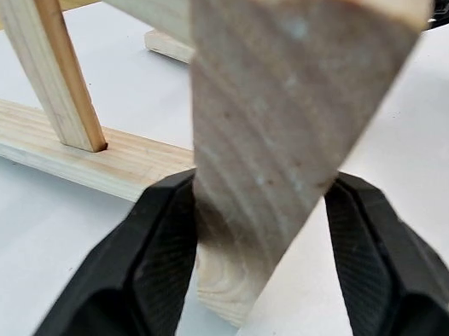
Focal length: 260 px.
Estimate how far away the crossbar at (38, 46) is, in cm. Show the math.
Real span ≈ 2.7 cm
Opposite edges: (17, 55), (68, 34)
Span in pixels = sqrt((68 - 17)^2 + (55 - 34)^2) = 55 px
Depth = focal length * real span / span in pixels = 260 * 2.7 / 55 = 12.8 cm
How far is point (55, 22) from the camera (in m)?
0.116
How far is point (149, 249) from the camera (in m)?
0.058
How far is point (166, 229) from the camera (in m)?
0.063
